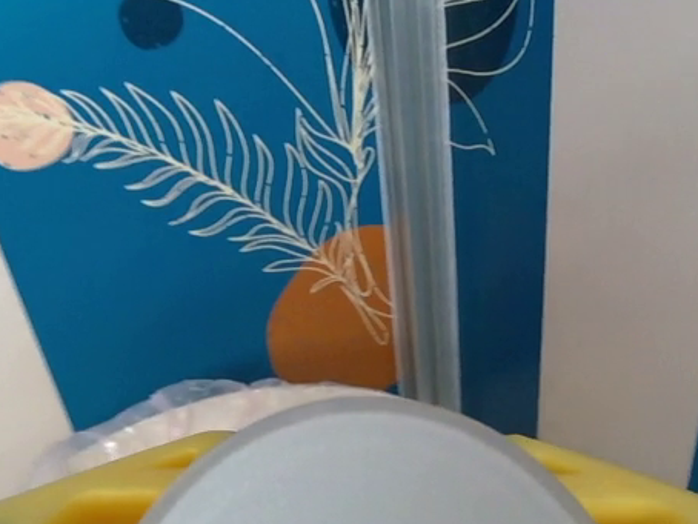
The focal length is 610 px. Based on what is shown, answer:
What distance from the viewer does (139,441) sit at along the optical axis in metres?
0.308

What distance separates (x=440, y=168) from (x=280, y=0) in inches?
5.93

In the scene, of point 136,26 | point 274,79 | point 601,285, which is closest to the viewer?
point 601,285

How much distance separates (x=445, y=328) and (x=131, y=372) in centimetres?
23.5

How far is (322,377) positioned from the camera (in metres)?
0.491

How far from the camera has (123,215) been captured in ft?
1.245

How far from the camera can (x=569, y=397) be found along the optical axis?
36.7 centimetres

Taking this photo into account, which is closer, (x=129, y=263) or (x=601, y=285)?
(x=601, y=285)

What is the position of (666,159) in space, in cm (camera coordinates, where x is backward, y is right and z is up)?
(-25.4, 13.6, 4.4)

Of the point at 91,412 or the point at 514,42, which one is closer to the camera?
the point at 514,42

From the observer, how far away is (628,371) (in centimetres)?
31.2

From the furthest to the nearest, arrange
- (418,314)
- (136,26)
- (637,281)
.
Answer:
(418,314) → (136,26) → (637,281)

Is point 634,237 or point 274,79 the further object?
point 274,79

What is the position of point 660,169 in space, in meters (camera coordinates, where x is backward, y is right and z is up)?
(-0.259, 0.136, 0.040)

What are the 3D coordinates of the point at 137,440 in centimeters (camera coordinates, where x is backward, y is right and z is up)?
(-30.8, -10.7, -9.0)

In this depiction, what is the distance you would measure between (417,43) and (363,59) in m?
0.042

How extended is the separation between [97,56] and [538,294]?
293mm

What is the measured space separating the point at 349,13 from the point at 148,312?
0.787 feet

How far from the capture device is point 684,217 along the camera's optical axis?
0.254 m

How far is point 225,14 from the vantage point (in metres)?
0.360

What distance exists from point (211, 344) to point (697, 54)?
0.344 meters

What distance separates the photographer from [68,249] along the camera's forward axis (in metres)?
0.373

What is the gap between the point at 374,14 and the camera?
389 millimetres
